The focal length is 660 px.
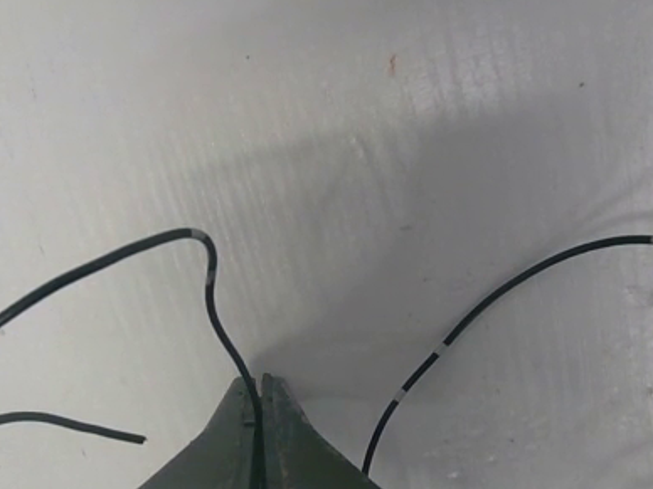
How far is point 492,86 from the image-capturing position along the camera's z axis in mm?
120

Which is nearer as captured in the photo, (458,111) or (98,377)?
(458,111)

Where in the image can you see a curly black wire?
(209, 296)

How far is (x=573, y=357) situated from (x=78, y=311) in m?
0.115

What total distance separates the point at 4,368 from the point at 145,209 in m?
0.071

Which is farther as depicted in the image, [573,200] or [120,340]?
[120,340]

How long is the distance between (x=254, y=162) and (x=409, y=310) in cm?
4.4

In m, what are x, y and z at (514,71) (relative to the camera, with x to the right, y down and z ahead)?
(0.032, -0.029, 0.119)

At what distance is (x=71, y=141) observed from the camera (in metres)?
0.151

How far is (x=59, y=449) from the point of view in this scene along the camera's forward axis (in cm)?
17.6

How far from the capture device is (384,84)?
12.6 cm

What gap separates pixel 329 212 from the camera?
5.31 inches

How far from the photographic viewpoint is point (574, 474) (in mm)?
131

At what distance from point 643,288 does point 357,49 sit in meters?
0.067

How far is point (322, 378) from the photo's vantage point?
0.473 feet

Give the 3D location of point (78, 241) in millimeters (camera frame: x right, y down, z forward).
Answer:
(-61, -1, 157)

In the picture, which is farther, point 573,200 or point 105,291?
point 105,291

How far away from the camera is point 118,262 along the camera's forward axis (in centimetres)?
15.5
